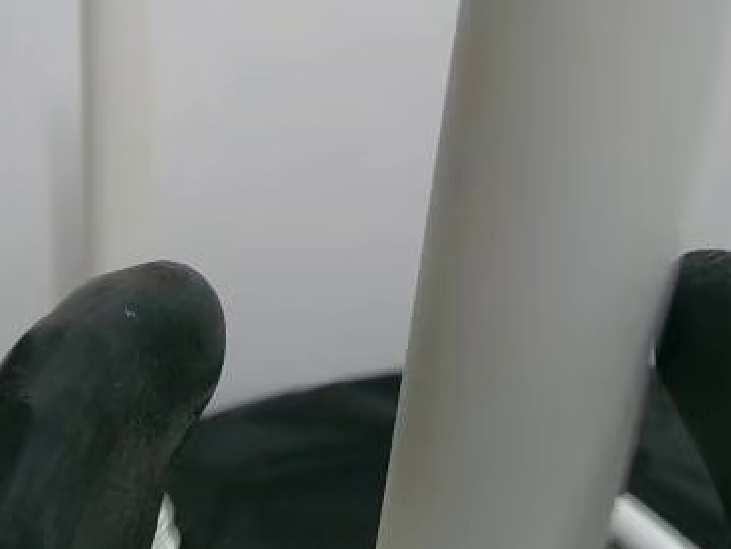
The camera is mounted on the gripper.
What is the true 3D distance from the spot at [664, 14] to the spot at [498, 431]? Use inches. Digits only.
1.8
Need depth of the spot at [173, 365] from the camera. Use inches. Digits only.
3.2
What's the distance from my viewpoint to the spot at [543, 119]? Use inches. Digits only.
3.2
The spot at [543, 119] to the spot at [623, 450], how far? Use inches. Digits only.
1.6
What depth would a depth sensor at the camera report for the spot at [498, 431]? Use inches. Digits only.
3.5
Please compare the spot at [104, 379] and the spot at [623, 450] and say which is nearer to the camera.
spot at [104, 379]
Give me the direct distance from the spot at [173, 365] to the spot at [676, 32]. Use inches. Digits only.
2.4
